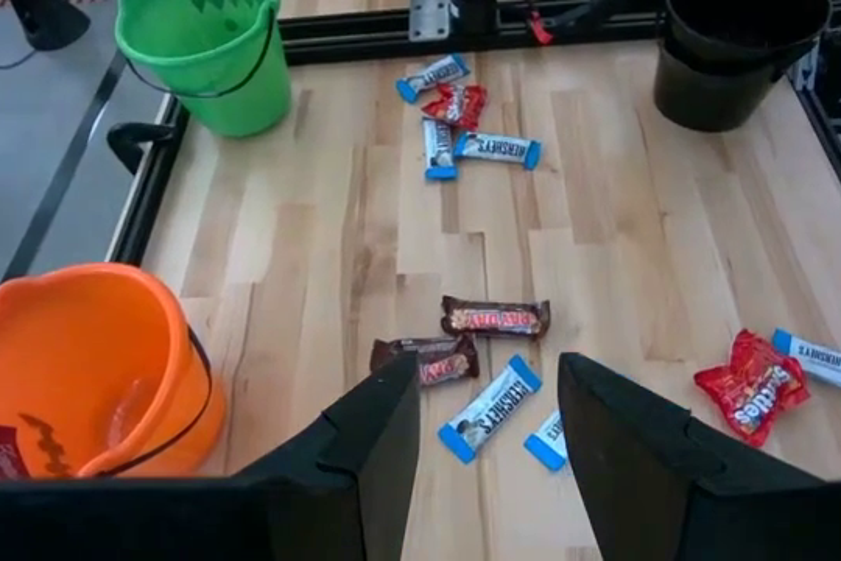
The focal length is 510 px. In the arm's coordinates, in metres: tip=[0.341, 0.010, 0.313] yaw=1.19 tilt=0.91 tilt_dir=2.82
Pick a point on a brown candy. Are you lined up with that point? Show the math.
Brown candy: pixel (488, 318)
Going straight down, the gripper lands at: (495, 533)
Offset right in the picture ≈ 0.002 m
Offset up in the picture ≈ 0.168 m
Picture right, in the arm's axes = (cos(yaw), sin(yaw)) = (cos(1.19), sin(1.19)) = (0.372, 0.928)
Picture up, in the arm's axes = (-sin(yaw), cos(yaw)) = (-0.928, 0.372)
Move = offset right × picture right + offset up × picture up = 0.002 × (0.372, 0.928) + 0.168 × (-0.928, 0.372) = (-0.155, 0.064) m
Target = tip + move = (0.341, 0.010) + (-0.155, 0.064) = (0.186, 0.074) m
Length of the move = √((-0.155)² + 0.064²) = 0.168 m
Lined up (within 0.02 m)? 0.168 ≥ 0.02, so no
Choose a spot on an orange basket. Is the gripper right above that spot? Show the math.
Orange basket: pixel (83, 398)
Going straight down, the gripper lands at: (495, 533)
Offset right in the picture ≈ -0.335 m
Offset up in the picture ≈ 0.097 m
Picture right, in the arm's axes = (cos(yaw), sin(yaw)) = (cos(1.19), sin(1.19)) = (0.372, 0.928)
Picture up, in the arm's axes = (-sin(yaw), cos(yaw)) = (-0.928, 0.372)
Move = offset right × picture right + offset up × picture up = -0.335 × (0.372, 0.928) + 0.097 × (-0.928, 0.372) = (-0.215, -0.275) m
Target = tip + move = (0.341, 0.010) + (-0.215, -0.275) = (0.126, -0.265) m
Length of the move = √((-0.215)² + (-0.275)²) = 0.349 m
Lined up (within 0.02 m)? 0.349 ≥ 0.02, so no
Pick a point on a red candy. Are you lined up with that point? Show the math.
Red candy: pixel (754, 387)
Going straight down, the gripper lands at: (495, 533)
Offset right in the picture ≈ 0.208 m
Offset up in the picture ≈ 0.099 m
Picture right, in the arm's axes = (cos(yaw), sin(yaw)) = (cos(1.19), sin(1.19)) = (0.372, 0.928)
Picture up, in the arm's axes = (-sin(yaw), cos(yaw)) = (-0.928, 0.372)
Move = offset right × picture right + offset up × picture up = 0.208 × (0.372, 0.928) + 0.099 × (-0.928, 0.372) = (-0.014, 0.230) m
Target = tip + move = (0.341, 0.010) + (-0.014, 0.230) = (0.327, 0.240) m
Length of the move = √((-0.014)² + 0.230²) = 0.230 m
Lined up (within 0.02 m)? 0.230 ≥ 0.02, so no
